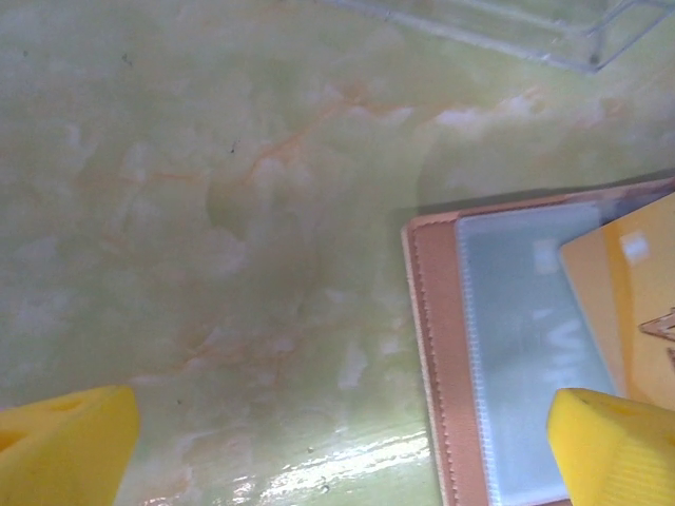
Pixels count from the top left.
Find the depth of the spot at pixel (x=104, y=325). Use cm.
Its depth is about 12.5cm.

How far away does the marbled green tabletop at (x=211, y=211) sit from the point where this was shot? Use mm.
It's roughly 131mm from the lens.

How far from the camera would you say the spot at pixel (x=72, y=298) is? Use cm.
The depth is 12.4cm.

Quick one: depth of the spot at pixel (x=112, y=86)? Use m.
Looks like 0.128m.

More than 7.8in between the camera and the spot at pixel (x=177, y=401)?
Nope.

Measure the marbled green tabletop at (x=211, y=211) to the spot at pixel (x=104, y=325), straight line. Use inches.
1.9in or so.

